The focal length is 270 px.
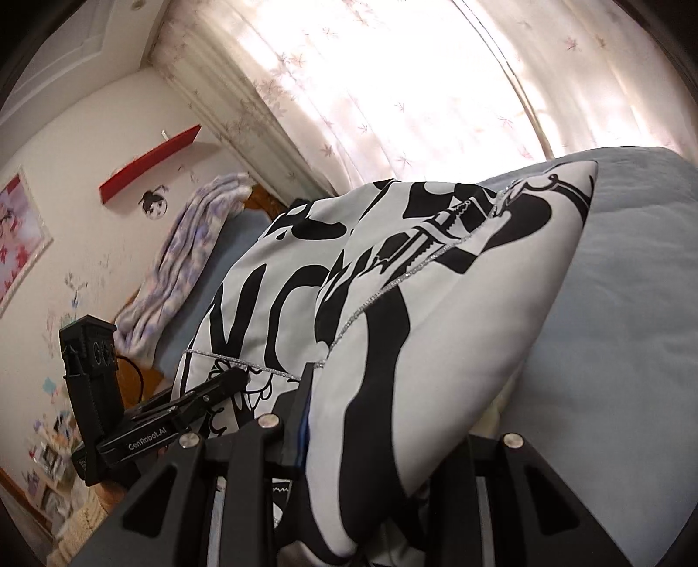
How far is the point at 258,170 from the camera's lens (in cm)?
136.3

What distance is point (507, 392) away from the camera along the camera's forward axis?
0.301 m

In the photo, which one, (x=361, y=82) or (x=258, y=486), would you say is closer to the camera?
(x=258, y=486)

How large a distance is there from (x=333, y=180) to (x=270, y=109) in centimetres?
51.6

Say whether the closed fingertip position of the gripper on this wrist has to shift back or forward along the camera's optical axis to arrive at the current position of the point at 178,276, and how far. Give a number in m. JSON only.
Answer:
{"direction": "forward", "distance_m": 0.526}

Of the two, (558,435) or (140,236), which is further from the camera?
(140,236)

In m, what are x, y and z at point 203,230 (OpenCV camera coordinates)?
(-0.444, -0.215, 0.696)

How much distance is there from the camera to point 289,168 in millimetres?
1279

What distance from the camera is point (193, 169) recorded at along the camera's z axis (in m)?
1.241

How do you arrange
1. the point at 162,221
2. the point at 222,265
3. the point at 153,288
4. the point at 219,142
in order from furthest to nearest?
1. the point at 219,142
2. the point at 162,221
3. the point at 222,265
4. the point at 153,288

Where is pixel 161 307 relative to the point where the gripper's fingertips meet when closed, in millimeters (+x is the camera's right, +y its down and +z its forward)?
(-537, -18, 490)

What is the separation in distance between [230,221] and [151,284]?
0.327m

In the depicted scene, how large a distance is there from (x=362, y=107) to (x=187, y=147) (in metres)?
1.084

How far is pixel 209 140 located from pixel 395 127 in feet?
3.883

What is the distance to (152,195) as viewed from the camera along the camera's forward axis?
1.069 m

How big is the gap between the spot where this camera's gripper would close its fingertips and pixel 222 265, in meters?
0.743

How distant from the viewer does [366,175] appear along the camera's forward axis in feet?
3.815

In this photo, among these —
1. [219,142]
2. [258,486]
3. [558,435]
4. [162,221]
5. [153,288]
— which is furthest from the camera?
[219,142]

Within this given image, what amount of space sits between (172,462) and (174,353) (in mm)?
761

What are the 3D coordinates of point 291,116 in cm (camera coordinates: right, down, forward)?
(-28.4, -89.5, 104.0)

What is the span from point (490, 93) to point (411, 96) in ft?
1.026

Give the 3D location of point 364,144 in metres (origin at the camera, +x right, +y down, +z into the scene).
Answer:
(0.066, -0.704, 1.045)

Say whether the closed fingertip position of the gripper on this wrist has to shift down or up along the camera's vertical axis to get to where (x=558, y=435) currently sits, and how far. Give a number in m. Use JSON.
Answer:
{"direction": "down", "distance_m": 0.133}

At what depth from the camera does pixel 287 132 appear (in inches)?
43.90

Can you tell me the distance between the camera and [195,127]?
1.117 metres

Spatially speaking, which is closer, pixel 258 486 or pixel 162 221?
pixel 258 486

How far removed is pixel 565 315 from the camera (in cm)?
33.7
